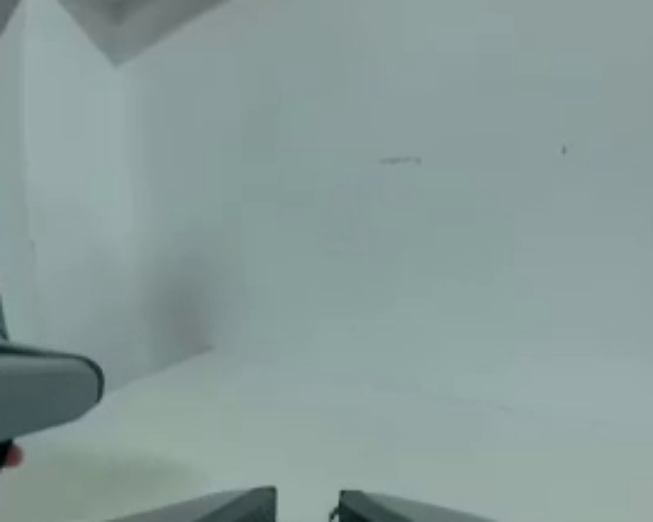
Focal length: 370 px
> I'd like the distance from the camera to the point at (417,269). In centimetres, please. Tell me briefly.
The point at (417,269) is at a depth of 43.0 centimetres.
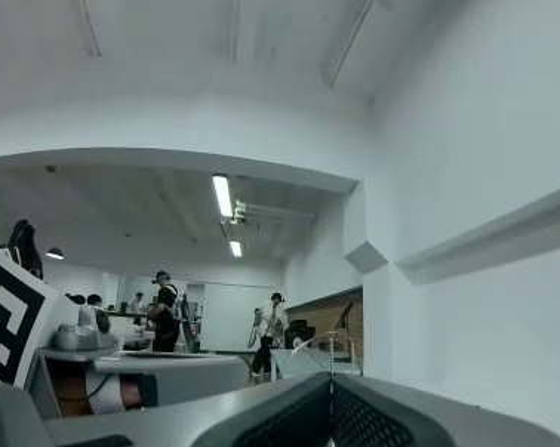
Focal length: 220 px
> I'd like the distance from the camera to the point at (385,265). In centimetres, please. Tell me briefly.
The point at (385,265) is at a depth of 133.0 centimetres.
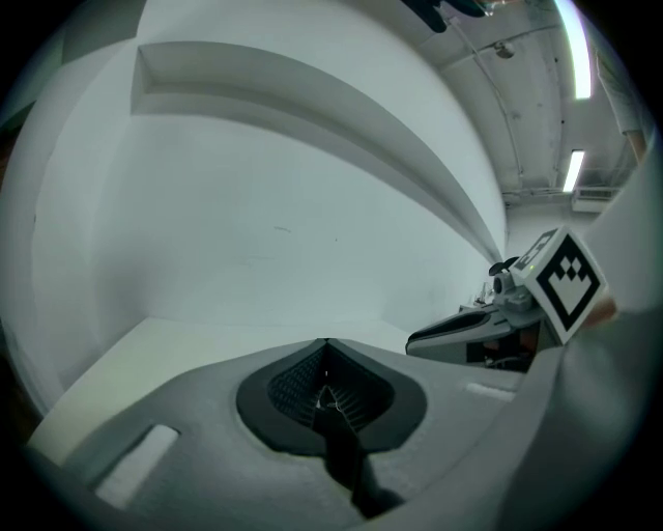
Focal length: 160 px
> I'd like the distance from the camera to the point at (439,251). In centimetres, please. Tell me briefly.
The point at (439,251) is at a depth of 84.3 centimetres.
